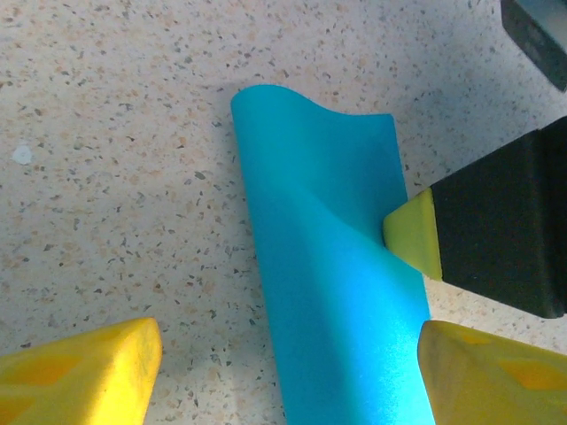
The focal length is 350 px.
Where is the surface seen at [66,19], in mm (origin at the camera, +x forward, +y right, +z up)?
(157, -100, 88)

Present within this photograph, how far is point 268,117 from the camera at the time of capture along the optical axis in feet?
0.518

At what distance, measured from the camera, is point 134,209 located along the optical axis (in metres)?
0.148

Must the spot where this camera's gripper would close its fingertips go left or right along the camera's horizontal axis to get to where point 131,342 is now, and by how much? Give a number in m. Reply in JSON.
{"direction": "left", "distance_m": 0.036}

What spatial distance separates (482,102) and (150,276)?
0.658 ft

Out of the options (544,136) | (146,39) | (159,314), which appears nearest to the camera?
(544,136)

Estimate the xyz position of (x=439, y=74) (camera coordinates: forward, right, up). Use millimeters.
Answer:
(195, 89, 78)

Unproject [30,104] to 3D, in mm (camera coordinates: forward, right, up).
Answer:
(147, -109, 46)

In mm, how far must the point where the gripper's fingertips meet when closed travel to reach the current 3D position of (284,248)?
60

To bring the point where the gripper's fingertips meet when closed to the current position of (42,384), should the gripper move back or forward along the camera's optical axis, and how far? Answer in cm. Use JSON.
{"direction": "back", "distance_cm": 2.9}

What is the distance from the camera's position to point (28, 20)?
6.05 inches

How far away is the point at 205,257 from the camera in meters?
0.150

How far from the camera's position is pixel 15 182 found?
140mm

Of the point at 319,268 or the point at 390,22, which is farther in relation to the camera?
the point at 390,22

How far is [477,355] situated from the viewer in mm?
70

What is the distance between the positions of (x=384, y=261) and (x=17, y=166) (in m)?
0.164

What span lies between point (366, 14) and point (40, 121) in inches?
6.83

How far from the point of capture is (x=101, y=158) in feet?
0.489

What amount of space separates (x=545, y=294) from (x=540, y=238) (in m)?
0.017

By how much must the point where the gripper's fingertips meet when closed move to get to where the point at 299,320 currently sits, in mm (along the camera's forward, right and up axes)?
(55, 6, -12)

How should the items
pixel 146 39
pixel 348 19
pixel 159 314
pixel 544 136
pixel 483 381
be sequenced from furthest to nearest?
pixel 348 19, pixel 146 39, pixel 159 314, pixel 544 136, pixel 483 381

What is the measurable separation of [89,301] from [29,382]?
0.256ft

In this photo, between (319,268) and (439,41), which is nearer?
(319,268)

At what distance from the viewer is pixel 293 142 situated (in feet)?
0.517

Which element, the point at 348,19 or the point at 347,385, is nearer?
the point at 347,385

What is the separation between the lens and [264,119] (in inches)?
6.19
